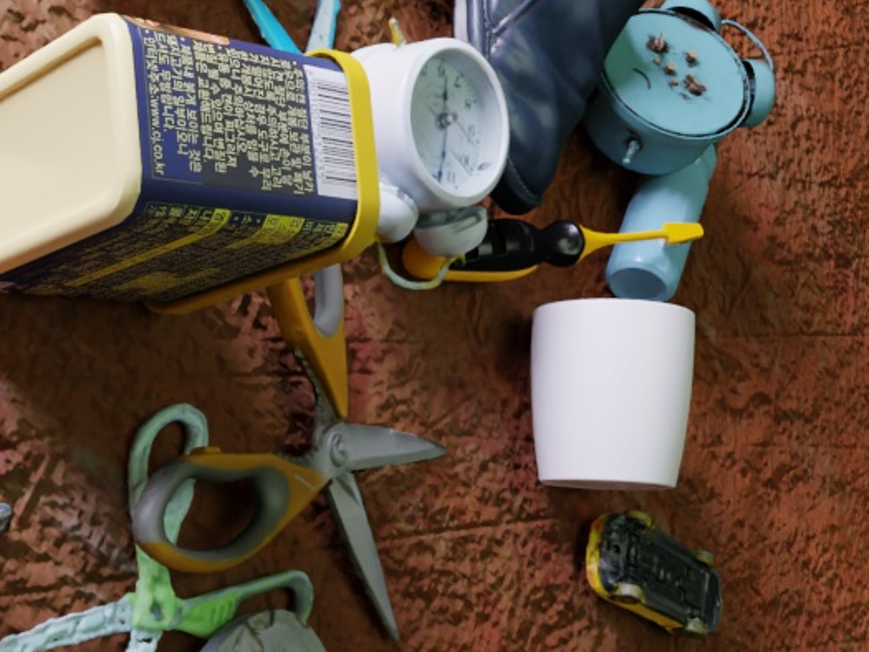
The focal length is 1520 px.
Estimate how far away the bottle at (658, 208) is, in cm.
86.6
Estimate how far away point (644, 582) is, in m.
0.80
